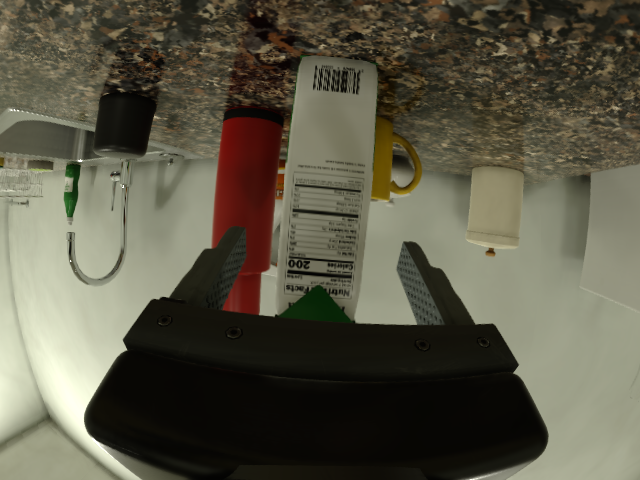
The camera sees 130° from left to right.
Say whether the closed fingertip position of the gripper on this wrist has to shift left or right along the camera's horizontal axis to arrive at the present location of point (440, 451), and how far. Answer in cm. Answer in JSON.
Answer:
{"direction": "right", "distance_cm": 2.2}

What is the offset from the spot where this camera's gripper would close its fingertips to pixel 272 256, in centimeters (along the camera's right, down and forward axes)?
(-11.7, 3.5, 50.7)

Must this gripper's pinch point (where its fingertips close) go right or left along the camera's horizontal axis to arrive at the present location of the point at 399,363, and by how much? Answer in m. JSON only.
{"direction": "right", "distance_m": 0.018}

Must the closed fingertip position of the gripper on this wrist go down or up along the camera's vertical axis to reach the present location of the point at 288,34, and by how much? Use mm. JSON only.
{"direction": "up", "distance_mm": 138}

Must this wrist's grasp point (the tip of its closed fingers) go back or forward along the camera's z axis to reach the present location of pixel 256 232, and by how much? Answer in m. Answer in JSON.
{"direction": "forward", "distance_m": 0.146}

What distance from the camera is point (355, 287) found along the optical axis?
0.191 m

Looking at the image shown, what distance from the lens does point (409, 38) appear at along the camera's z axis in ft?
0.449

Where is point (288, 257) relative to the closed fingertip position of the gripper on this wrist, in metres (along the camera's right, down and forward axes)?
(-0.023, 0.006, 0.024)

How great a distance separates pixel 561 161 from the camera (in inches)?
11.43

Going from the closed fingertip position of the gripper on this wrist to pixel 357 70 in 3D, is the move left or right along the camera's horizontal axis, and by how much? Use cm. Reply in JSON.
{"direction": "right", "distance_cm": 2.4}

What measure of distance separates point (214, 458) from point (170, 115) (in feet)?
1.287

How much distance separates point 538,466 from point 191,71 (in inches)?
53.58

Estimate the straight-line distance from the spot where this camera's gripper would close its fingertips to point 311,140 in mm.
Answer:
73

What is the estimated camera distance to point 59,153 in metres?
0.576

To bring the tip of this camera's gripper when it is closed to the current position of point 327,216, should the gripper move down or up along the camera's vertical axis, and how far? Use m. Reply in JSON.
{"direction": "up", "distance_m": 0.021}

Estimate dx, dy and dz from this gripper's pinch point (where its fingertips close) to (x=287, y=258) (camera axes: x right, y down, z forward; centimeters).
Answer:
(-2.4, 0.7, 2.4)

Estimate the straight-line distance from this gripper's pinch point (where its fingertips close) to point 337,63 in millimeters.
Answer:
132

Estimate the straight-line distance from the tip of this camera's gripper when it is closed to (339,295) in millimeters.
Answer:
44

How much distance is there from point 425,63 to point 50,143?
97.5cm

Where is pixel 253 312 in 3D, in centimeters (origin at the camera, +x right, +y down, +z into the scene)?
(-8.2, 9.0, 33.4)
